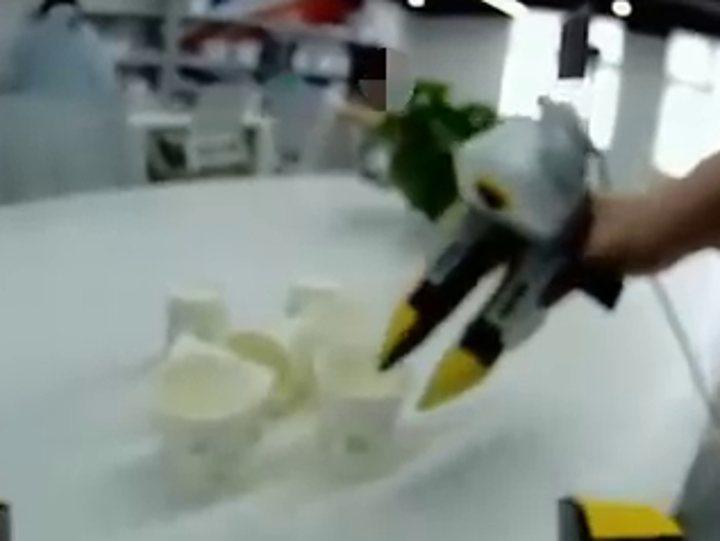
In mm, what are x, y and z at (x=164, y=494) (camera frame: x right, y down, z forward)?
(-131, 156, 290)

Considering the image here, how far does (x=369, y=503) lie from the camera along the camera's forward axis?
32.0 cm

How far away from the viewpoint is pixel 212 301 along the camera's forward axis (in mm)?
403

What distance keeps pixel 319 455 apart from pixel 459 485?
11.5 cm

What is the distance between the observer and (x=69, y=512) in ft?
0.823

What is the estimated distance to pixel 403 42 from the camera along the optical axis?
21.385 ft

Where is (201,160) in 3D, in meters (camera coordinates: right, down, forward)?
(-0.442, -0.318, 1.300)

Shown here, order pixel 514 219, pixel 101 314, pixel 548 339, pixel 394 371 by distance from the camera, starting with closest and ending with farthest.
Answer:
pixel 514 219 < pixel 394 371 < pixel 101 314 < pixel 548 339

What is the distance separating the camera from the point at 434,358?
53.0 centimetres

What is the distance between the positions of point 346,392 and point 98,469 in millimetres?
192

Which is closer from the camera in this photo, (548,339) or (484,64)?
(548,339)

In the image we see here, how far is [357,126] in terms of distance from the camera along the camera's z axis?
1633 millimetres

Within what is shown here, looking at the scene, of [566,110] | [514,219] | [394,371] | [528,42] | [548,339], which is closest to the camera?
[566,110]

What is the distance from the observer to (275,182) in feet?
4.180

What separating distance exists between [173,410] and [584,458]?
36.0 centimetres

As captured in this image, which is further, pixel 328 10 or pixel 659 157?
pixel 328 10

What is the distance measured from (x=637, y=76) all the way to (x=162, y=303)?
564.2 cm

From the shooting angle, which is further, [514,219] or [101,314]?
[101,314]

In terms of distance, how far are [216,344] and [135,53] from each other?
501.7 centimetres

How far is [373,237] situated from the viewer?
3.014 ft

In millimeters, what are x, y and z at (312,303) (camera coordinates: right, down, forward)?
(-44, 31, 450)

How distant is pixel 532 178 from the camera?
256 millimetres

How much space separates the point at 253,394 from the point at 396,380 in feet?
0.331
